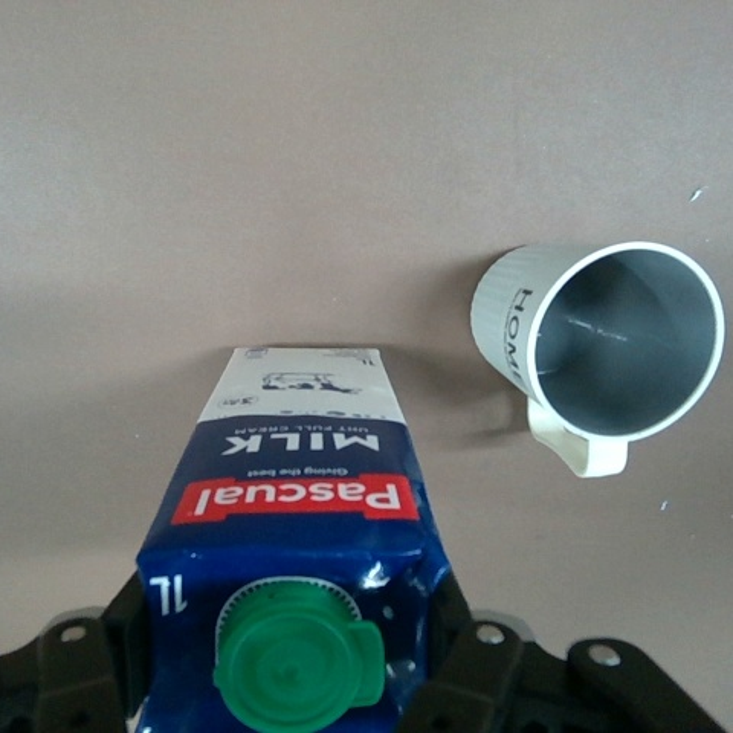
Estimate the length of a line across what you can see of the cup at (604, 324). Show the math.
True size ≈ 8.1 cm
Endpoints: (527, 394), (683, 254)
Size in pixels = √((683 − 527)² + (394 − 254)²) = 210 px
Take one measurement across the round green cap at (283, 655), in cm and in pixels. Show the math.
True size ≈ 3.2 cm
Endpoints: (219, 655), (382, 655)
Size in pixels = 382 − 219 = 163 px
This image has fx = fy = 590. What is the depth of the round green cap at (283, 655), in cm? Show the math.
Depth = focal length × true size ÷ size in pixels = 590 × 3.2 ÷ 163 = 11.6 cm
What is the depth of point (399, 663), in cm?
12.4
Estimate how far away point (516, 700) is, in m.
0.100
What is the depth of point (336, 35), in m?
0.295
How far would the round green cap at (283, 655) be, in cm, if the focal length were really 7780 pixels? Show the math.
Depth = focal length × true size ÷ size in pixels = 7780 × 3.2 ÷ 163 = 152.7 cm
